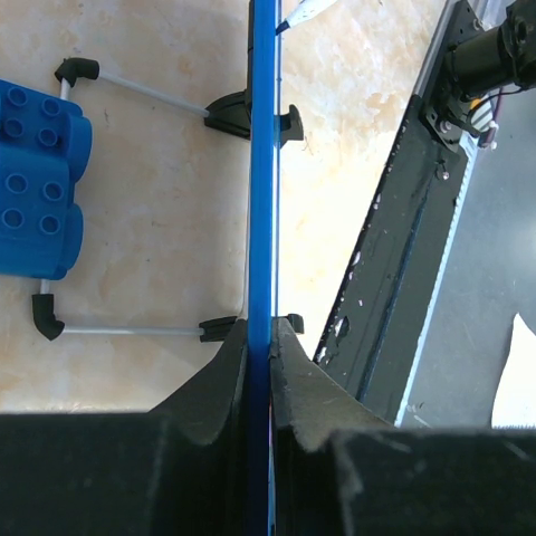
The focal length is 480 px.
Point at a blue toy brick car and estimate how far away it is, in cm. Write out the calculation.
Position in the image: (15, 218)
Endpoints: (10, 274), (29, 90)
Size in the image = √((29 - 10)² + (274 - 90)²) = 185 px
Real size ≈ 9.2 cm
Depth = focal length · real size / size in the image = 480 · 9.2 / 185 = 23.9 cm
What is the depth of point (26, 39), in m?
0.260
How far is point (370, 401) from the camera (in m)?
0.424
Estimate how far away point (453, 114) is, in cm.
53.7
